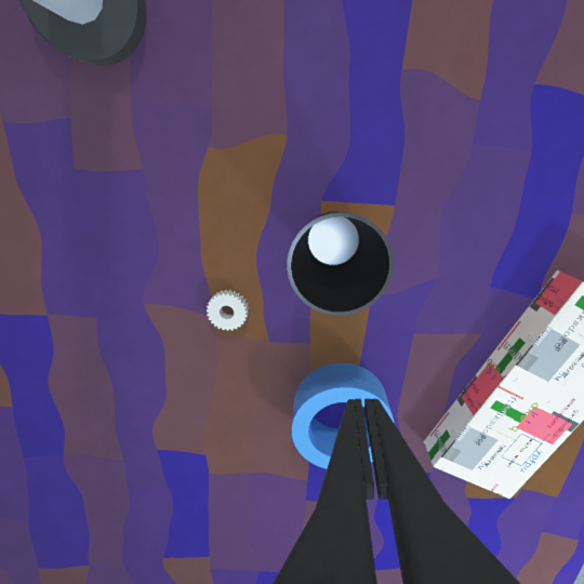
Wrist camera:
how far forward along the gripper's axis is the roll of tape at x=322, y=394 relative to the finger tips 22.2 centimeters
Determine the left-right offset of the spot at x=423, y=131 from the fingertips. 8.0 centimeters right
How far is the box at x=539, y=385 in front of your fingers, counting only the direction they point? 23.7 centimeters
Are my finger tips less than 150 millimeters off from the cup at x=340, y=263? No
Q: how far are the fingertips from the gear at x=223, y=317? 29.5 centimeters
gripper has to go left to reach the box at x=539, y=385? No
